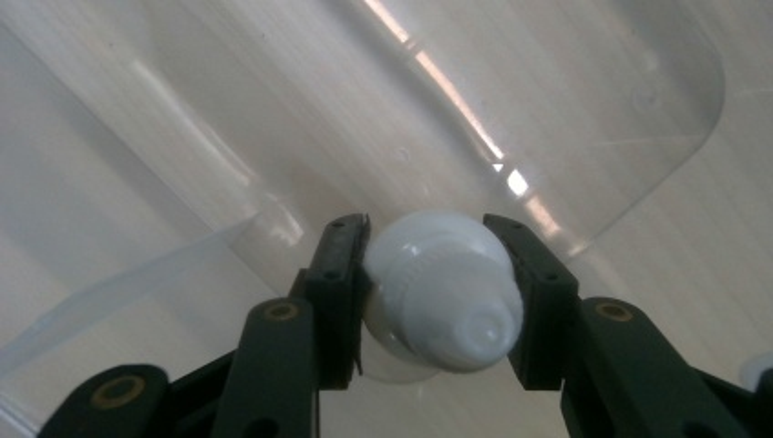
Query: Would the white bottle go between two walls 0.04 m apart? True or false?
Result: true
Query: So how far away from us is the white bottle in this picture in m?
Result: ~0.071 m
